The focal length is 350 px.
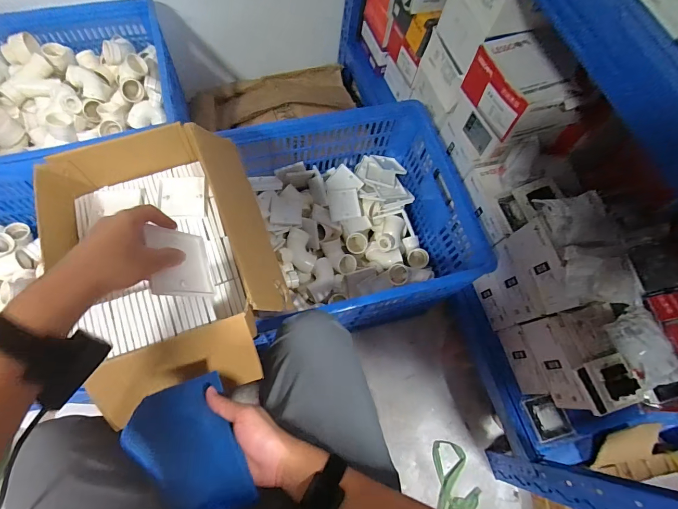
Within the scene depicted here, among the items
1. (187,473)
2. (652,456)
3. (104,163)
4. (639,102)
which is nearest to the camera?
(187,473)

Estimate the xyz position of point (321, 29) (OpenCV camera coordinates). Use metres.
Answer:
(-0.067, -0.760, 1.226)

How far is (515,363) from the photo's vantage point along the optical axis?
84.9cm

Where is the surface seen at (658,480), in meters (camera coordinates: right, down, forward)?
(0.715, 0.511, 0.830)

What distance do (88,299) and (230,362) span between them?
239 mm

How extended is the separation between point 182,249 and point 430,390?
0.849m

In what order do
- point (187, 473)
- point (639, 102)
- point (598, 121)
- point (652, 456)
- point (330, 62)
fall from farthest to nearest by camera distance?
point (330, 62) > point (652, 456) > point (598, 121) > point (639, 102) > point (187, 473)

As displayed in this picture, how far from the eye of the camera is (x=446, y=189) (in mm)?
875

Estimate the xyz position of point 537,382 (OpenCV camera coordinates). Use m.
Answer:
(0.429, 0.281, 0.791)

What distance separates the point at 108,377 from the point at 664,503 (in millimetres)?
779

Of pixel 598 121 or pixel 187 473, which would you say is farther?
pixel 598 121

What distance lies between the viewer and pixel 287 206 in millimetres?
941

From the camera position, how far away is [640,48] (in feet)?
1.504

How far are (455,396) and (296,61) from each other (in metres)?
1.232

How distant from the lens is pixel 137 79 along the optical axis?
882mm

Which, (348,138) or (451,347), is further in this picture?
(451,347)

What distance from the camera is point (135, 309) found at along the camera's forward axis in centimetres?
46.4

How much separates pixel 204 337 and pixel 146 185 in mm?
334

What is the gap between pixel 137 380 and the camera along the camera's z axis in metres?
0.449

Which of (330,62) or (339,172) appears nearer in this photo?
(339,172)

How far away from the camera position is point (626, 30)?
1.522 ft

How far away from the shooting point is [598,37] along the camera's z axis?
1.602 ft

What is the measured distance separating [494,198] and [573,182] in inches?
6.63
